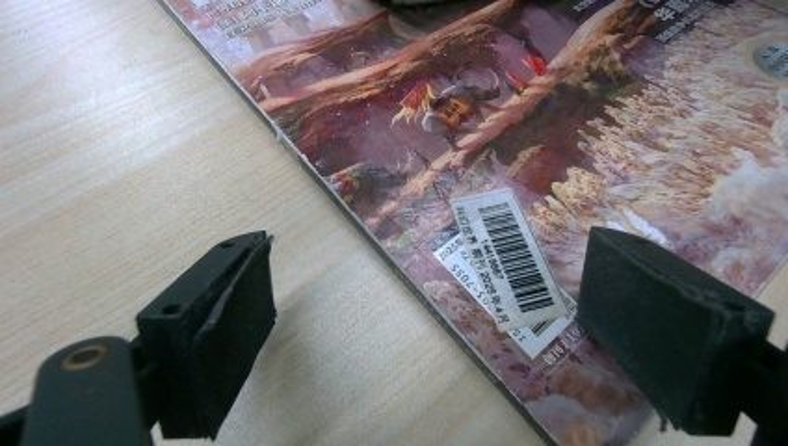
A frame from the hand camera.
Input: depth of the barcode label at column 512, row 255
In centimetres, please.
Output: 10.8
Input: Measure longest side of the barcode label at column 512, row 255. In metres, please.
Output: 0.039
